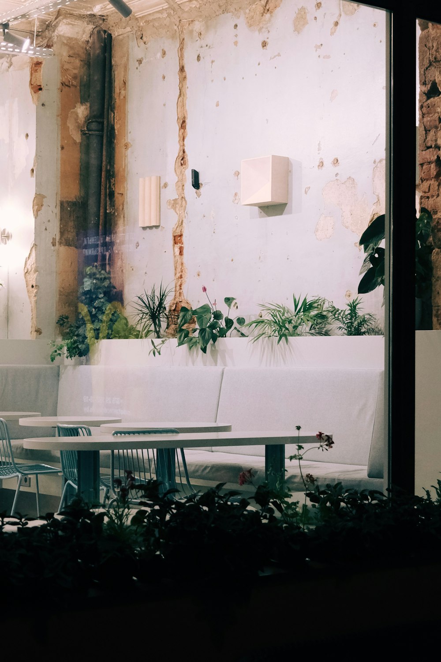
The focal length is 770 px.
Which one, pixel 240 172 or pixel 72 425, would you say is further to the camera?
pixel 240 172

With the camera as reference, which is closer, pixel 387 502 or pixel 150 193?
pixel 387 502

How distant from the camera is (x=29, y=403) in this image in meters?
2.60

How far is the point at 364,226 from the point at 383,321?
0.45m

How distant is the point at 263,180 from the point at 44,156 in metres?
0.98

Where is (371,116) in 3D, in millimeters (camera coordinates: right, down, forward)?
(627, -887, 3195)

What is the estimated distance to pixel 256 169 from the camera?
3.31 m

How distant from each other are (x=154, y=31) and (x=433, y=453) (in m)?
2.03

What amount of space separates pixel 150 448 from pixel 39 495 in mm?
415

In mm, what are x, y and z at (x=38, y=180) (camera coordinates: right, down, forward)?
(-635, -525, 2691)

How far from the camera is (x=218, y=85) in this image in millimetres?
3297

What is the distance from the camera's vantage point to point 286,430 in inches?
115

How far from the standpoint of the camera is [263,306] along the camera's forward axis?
335 cm

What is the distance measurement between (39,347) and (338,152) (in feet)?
5.18

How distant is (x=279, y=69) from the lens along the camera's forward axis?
3344 mm

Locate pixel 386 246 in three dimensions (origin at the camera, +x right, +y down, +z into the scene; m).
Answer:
(0.64, -0.33, 3.00)

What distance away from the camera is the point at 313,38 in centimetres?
336

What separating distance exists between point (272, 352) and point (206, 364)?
28cm

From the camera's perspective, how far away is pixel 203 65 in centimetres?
325

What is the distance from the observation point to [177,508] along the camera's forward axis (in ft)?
6.64
